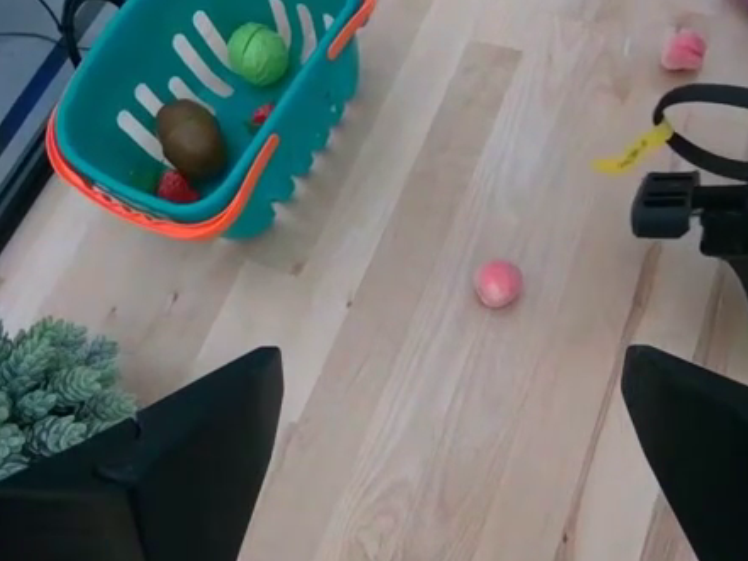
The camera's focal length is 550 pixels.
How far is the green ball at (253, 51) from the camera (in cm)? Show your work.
Real size ≈ 5.0 cm
Opposite edges: (230, 37), (285, 71)
Size in the image = √((285 − 230)² + (71 − 37)²) = 65 px
Depth = focal length × real size ÷ size in the image = 550 × 5.0 ÷ 65 = 42.3 cm
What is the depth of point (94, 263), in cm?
44.2
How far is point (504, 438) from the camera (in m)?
0.364
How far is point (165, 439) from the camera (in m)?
0.068
